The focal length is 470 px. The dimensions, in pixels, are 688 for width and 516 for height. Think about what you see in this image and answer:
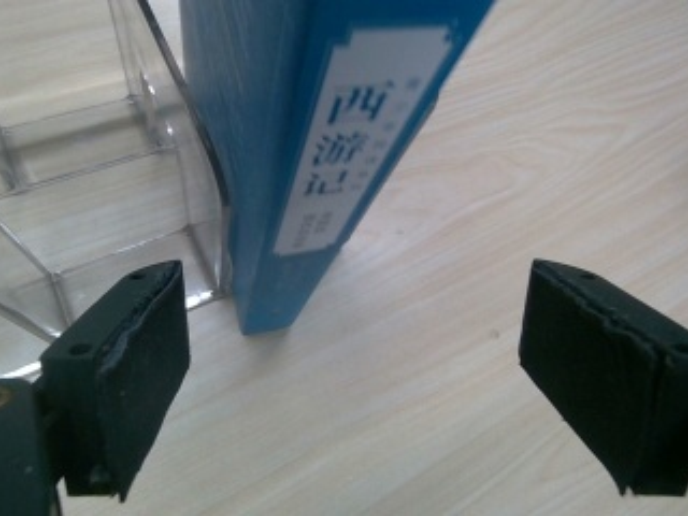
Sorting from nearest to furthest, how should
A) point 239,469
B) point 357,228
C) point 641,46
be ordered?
point 239,469, point 357,228, point 641,46

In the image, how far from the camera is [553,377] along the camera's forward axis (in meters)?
0.091

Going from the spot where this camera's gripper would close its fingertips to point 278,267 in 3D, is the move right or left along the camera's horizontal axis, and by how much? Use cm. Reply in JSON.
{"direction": "left", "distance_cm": 2.3}

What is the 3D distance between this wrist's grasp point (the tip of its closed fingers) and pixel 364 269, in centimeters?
17.0

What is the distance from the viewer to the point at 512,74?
1.239 ft

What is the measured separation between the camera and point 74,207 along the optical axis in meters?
0.249

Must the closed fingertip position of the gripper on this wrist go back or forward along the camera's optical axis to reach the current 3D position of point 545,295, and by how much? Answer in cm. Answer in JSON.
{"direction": "back", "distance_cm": 2.2}

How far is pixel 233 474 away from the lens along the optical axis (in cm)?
22.7

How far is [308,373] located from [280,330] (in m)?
0.028

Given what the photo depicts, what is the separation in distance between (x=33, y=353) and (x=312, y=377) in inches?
5.58

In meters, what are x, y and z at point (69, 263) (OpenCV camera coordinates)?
(-0.146, 0.003, 0.238)

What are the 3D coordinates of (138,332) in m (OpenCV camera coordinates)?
(-0.033, 0.012, 0.072)

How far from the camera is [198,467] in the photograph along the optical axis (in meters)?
0.224

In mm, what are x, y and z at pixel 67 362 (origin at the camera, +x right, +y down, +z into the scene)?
(-37, 14, 60)

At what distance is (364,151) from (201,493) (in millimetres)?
195

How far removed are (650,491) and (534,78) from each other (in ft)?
1.221

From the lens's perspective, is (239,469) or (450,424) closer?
(239,469)

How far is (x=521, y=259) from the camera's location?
31.6cm

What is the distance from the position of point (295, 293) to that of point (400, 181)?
149 mm

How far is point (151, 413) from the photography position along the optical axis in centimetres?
7.7

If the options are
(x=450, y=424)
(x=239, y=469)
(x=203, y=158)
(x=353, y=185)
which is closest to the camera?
(x=353, y=185)

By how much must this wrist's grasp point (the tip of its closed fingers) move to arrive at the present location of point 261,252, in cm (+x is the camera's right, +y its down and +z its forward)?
(-2.6, -0.9, 2.6)

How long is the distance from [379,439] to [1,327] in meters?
0.202

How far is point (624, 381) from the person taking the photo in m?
0.074

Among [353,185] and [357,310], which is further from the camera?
[357,310]

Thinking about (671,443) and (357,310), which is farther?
(357,310)

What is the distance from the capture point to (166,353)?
0.084m
